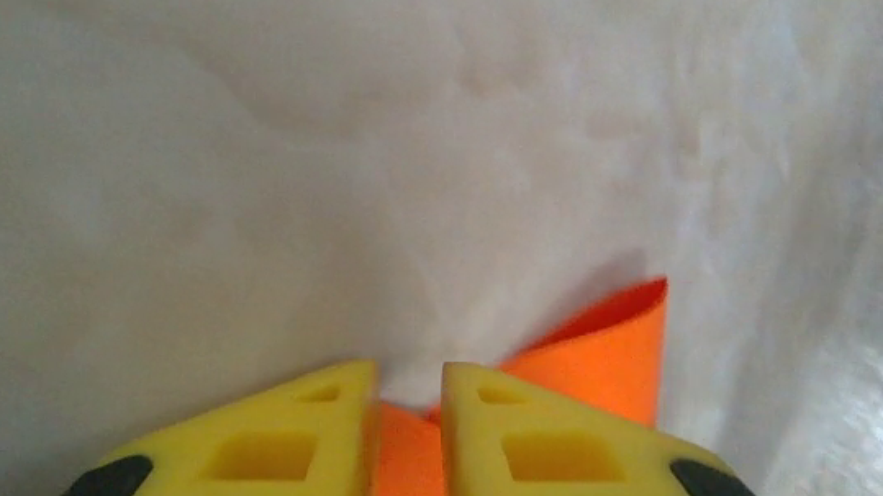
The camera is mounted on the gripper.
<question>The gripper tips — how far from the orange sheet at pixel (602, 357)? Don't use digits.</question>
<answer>Five centimetres.</answer>
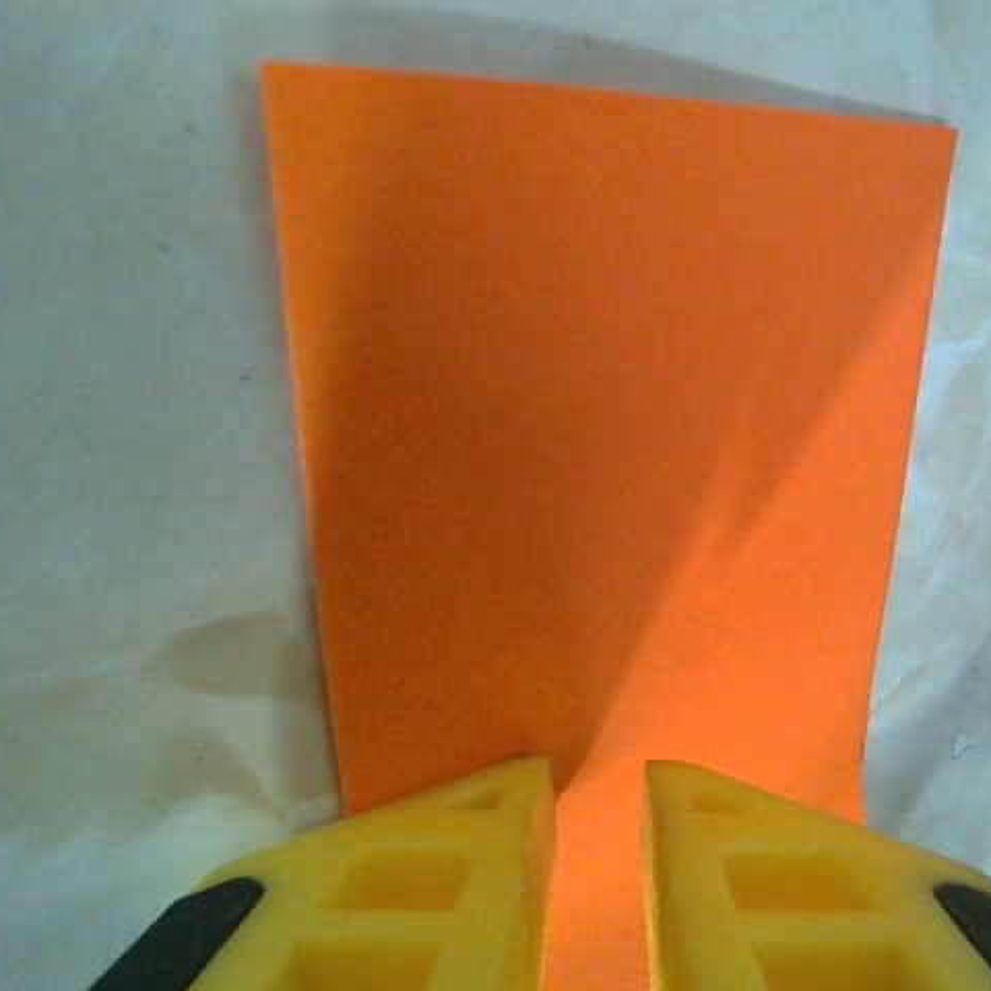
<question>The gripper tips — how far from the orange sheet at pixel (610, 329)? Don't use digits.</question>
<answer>Five centimetres.</answer>
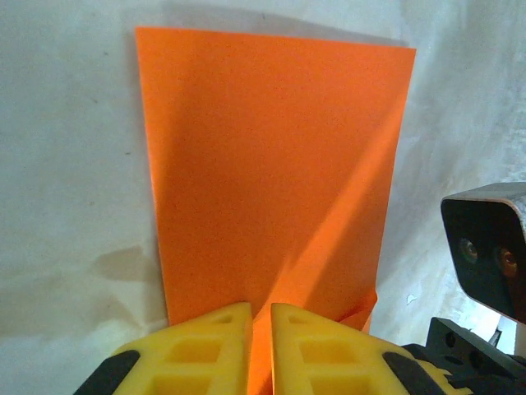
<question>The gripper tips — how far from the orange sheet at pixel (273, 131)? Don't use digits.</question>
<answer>Five centimetres.</answer>
